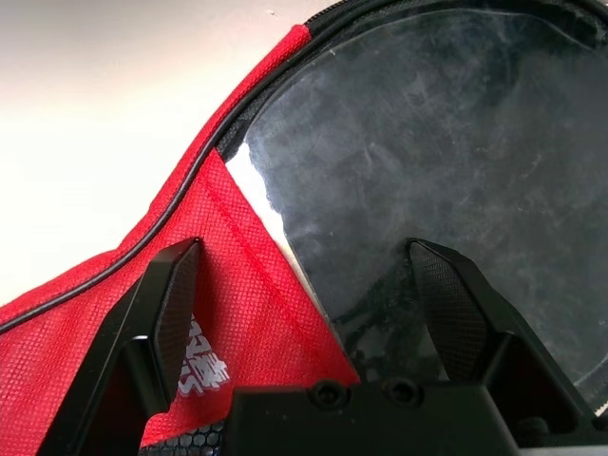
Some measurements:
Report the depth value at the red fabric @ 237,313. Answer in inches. It's roughly 5.3 inches from the lens.
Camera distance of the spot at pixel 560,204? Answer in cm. The spot at pixel 560,204 sits about 14.6 centimeters away.
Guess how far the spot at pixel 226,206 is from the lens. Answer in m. Approximately 0.137 meters.
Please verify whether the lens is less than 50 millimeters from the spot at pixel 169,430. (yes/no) No.
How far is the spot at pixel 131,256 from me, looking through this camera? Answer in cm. Close to 13.3 centimeters.
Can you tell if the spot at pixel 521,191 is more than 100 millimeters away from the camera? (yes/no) Yes.
